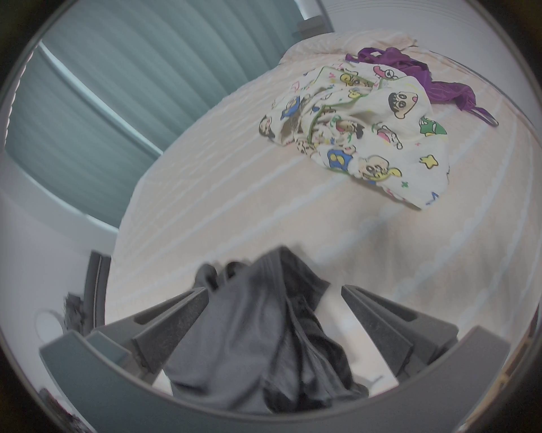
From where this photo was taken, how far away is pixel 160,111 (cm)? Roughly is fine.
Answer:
Around 89 centimeters.
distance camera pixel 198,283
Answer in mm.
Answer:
183 millimeters, roughly.
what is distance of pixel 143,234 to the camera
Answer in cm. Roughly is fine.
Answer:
Around 43 centimeters.
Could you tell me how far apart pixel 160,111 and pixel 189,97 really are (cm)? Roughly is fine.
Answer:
~28 centimeters
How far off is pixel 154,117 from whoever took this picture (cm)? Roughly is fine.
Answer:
It's about 90 centimeters away.
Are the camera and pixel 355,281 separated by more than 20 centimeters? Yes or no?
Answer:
No
